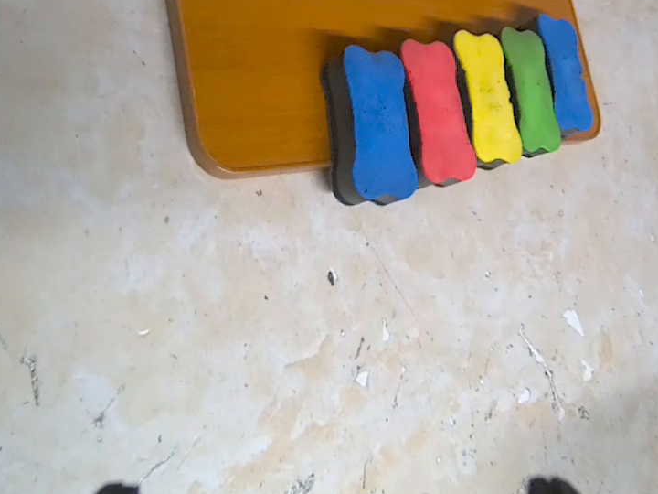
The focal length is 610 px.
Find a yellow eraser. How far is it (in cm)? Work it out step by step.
Pixel: (475, 48)
Opposite edges: (476, 35), (500, 162)
Size in pixels = √((500 - 476)² + (162 - 35)²) = 129 px
True size ≈ 6.9 cm
Depth = focal length · true size / size in pixels = 610 · 6.9 / 129 = 32.6 cm
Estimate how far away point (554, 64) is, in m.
0.377
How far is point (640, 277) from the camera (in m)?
0.433
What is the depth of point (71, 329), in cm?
22.7
